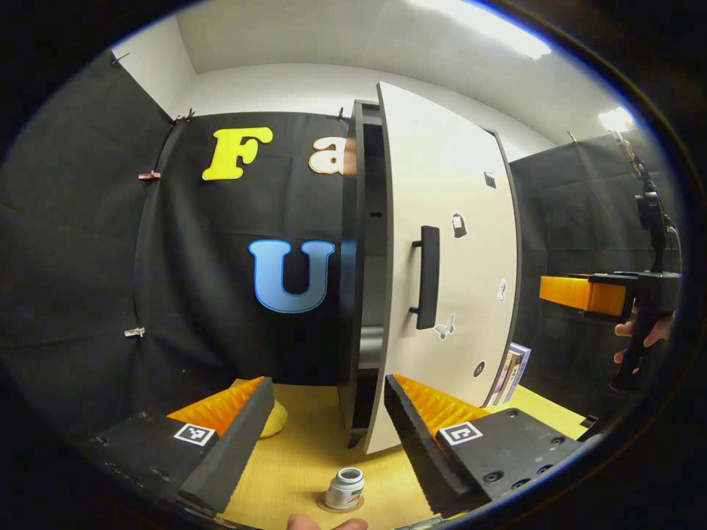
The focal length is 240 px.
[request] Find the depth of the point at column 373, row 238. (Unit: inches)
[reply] Estimated at 27.7 inches.
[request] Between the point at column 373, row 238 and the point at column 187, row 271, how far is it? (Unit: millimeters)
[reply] approx 684 millimeters
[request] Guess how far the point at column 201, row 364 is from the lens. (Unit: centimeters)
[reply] About 72.3 centimeters.
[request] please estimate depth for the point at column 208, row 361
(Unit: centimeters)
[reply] The camera is 73.3 centimeters from the point at column 208, row 361.
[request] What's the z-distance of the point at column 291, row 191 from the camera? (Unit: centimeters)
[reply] Estimated at 84.3 centimeters.
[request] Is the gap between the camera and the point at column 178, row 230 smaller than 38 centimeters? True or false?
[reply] false
